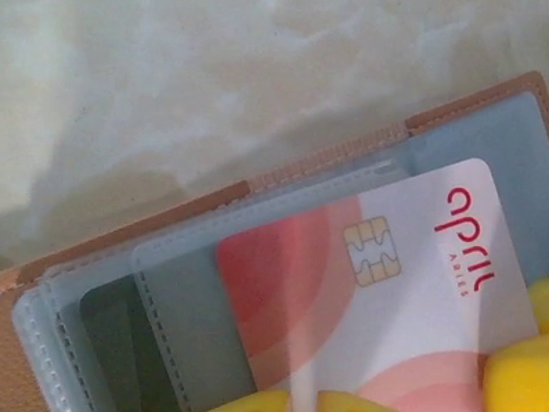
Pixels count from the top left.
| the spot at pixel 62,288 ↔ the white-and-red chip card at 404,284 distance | 5.9 centimetres |
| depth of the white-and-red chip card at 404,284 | 9.9 centimetres |
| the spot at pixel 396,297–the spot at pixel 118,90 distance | 6.2 centimetres |
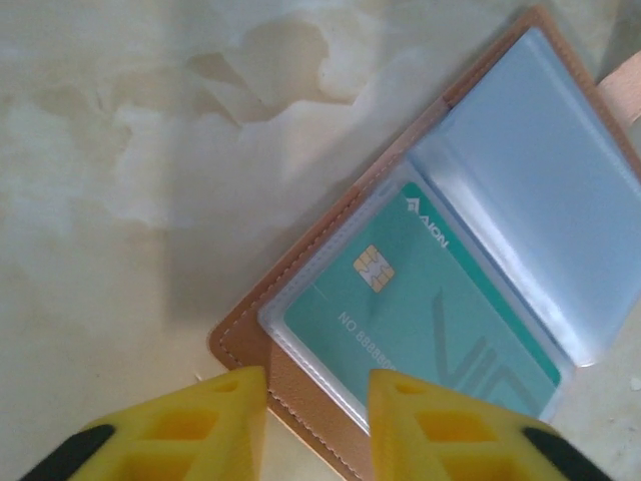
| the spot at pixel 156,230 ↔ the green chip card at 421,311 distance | 7.3 centimetres |
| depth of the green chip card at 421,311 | 11.0 centimetres |
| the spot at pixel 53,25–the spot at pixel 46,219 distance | 4.6 centimetres |
